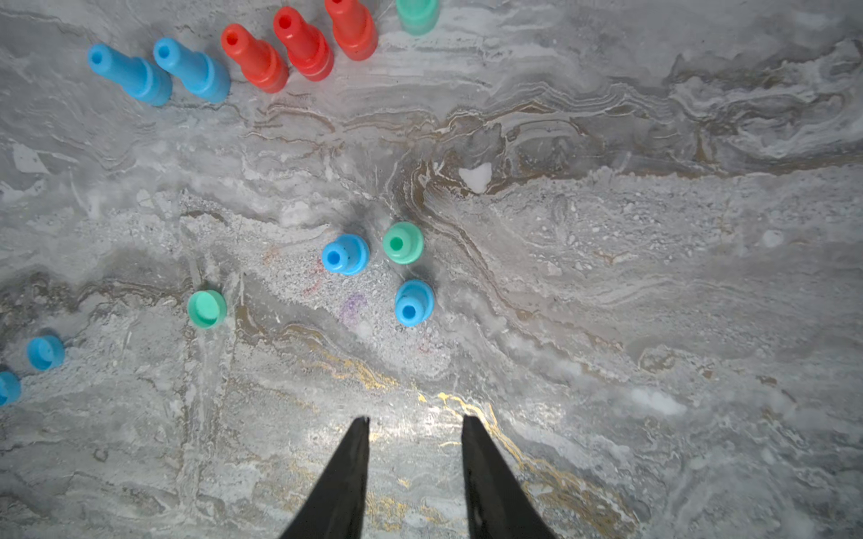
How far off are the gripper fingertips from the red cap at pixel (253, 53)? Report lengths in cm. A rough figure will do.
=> 21 centimetres.
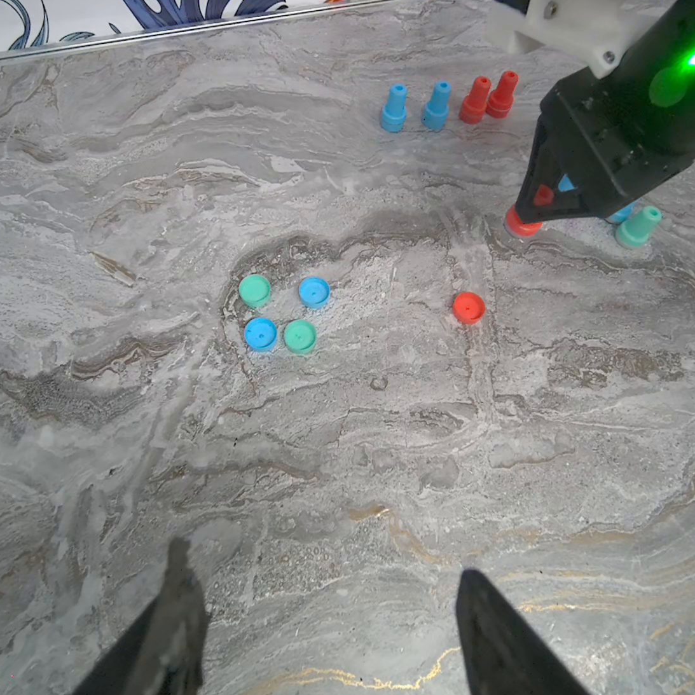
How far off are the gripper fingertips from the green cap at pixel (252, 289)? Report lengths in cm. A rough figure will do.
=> 29 centimetres.
